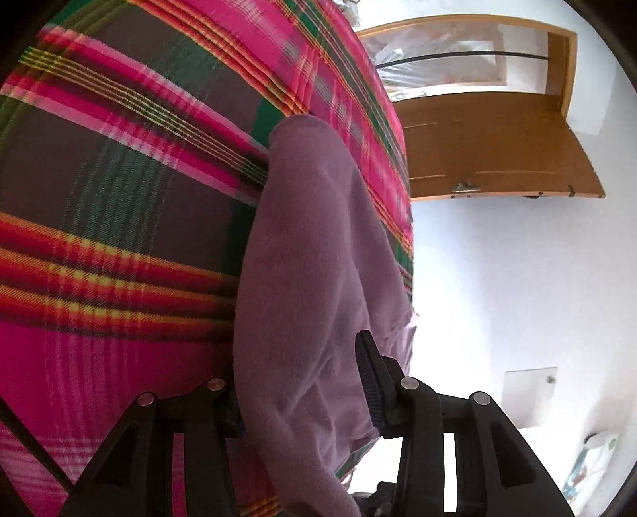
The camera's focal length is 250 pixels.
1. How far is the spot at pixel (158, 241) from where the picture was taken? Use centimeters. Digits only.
7.2
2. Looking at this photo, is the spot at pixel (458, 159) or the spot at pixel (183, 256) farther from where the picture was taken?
spot at pixel (458, 159)
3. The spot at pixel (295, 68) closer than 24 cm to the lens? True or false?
true
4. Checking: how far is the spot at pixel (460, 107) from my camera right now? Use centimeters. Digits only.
128.1
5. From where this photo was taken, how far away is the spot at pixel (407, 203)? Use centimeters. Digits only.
51.5
